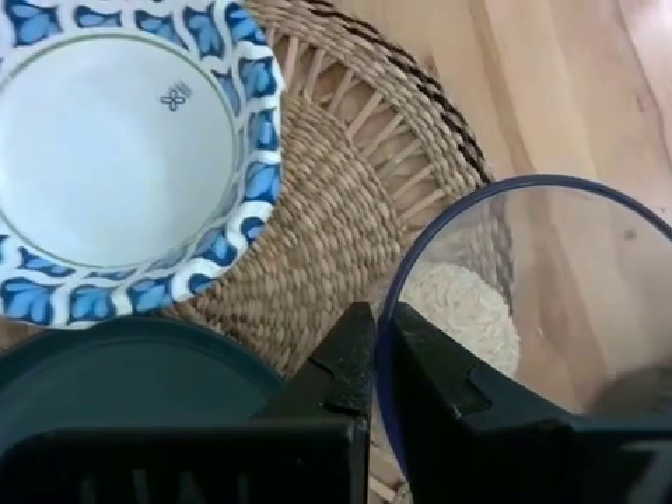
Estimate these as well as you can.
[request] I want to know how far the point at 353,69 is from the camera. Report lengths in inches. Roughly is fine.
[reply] 10 inches.
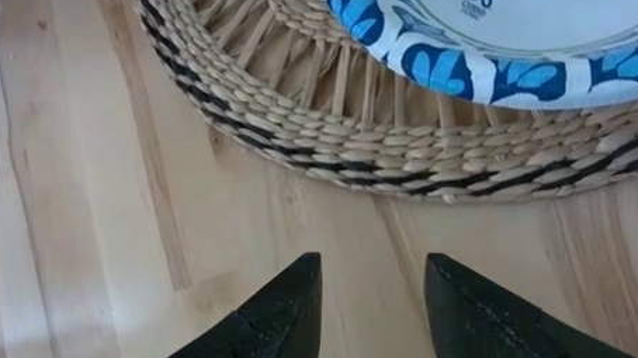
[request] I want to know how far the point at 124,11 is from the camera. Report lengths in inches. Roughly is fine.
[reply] 11 inches.
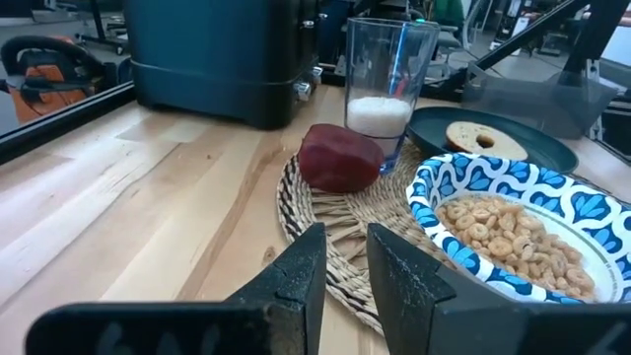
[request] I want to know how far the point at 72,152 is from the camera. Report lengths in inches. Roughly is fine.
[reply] 13 inches.
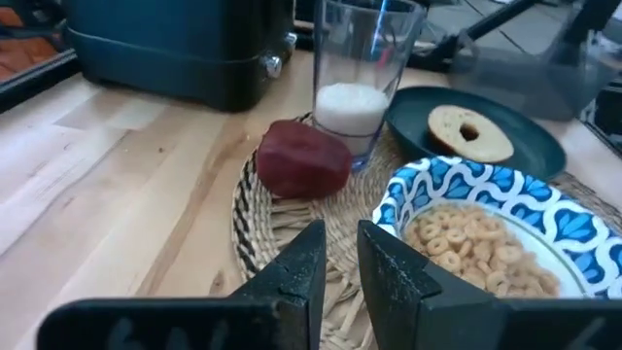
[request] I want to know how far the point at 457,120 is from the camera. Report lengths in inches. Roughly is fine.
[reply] 14 inches.
